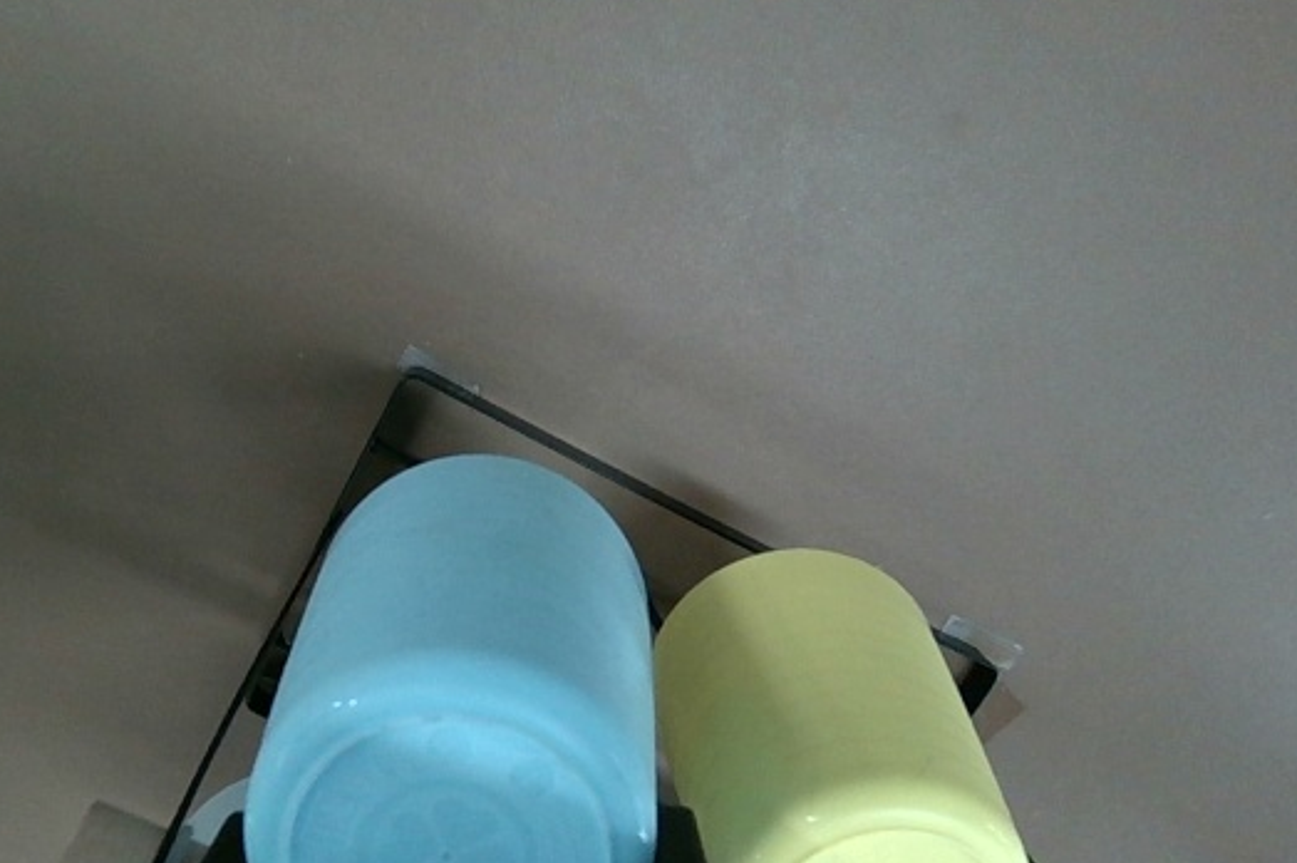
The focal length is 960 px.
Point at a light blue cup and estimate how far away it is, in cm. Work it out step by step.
Position in the image: (452, 787)
Opposite edges: (266, 739), (653, 739)
Size in pixels = 653 − 266 = 387 px
Real size ≈ 5.2 cm
Distance from the camera = focal length × real size / size in pixels = 960 × 5.2 / 387 = 12.9 cm
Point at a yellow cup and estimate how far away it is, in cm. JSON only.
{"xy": [839, 787], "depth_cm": 17.5}
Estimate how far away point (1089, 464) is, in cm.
32.1
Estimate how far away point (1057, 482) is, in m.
0.323
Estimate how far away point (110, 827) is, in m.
0.353
